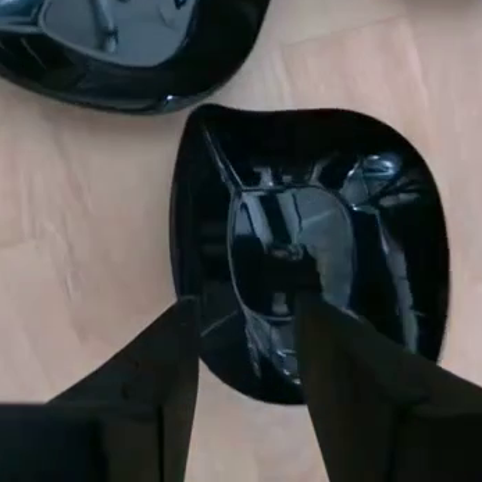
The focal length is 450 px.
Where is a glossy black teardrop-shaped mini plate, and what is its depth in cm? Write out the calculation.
Pixel: (306, 213)
Edge pixels: (171, 254), (447, 254)
Apparent size = 447 - 171 = 276 px
True size: about 8.2 cm
Depth = focal length * true size / apparent size = 450 * 8.2 / 276 = 13.4 cm
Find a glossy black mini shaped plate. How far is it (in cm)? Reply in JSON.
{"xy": [124, 46], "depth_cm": 12.8}
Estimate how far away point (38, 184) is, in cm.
14.9
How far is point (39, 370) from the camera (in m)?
0.151
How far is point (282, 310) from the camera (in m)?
0.127
